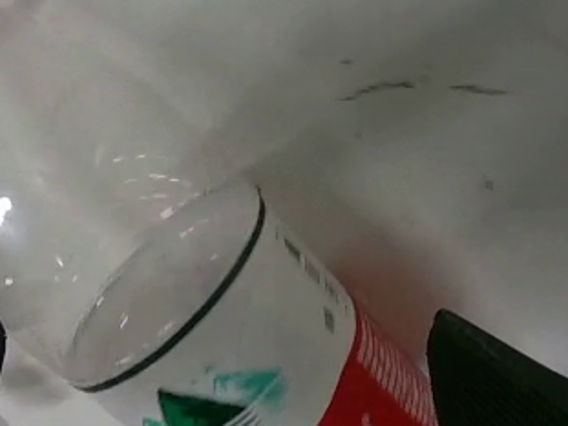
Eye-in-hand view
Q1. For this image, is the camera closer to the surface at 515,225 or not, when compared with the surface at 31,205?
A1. No.

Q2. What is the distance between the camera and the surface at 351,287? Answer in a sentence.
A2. Its depth is about 20.3 centimetres.

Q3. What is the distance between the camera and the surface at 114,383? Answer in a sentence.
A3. The depth is 14.8 centimetres.

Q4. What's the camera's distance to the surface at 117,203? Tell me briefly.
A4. Somewhere near 14.9 centimetres.

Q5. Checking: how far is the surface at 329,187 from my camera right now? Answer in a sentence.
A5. The surface at 329,187 sits about 18.1 centimetres away.

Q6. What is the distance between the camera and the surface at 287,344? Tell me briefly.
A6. About 15.1 centimetres from the camera.

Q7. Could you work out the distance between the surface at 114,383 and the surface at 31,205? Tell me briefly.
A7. Estimated: 4.1 centimetres.

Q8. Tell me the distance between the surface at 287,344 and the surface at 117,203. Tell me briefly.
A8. Just about 4.6 centimetres.

